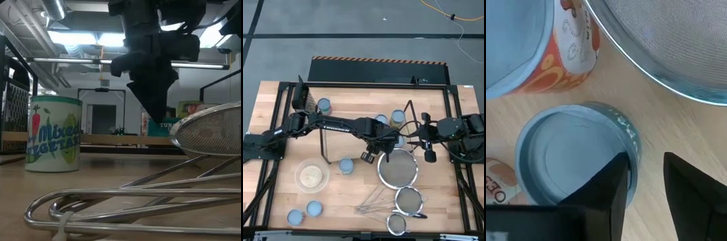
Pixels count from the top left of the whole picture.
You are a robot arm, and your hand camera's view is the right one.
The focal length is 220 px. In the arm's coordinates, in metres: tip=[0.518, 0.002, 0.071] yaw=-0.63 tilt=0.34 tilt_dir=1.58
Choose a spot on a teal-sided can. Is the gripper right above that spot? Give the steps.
Teal-sided can: at (576, 157)
Spot straight below the gripper: (649, 151)
Error right in the picture ≈ -0.038 m
Error up in the picture ≈ 0.000 m
Picture right, in the arm's axes = (cos(yaw), sin(yaw)) = (cos(-0.63), sin(-0.63)) = (0.808, -0.589)
Picture up, in the arm's axes = (-sin(yaw), cos(yaw)) = (0.589, 0.808)
Move = error right × picture right + error up × picture up = -0.038 × (0.808, -0.589) + 0.000 × (0.589, 0.808) = (-0.031, 0.022) m
Goal = tip + move = (0.518, 0.002) + (-0.031, 0.022) = (0.487, 0.024) m
Distance to move = √((-0.031)² + 0.022²) = 0.038 m
Lined up (within 0.02 m)? 0.038 ≥ 0.02, so no
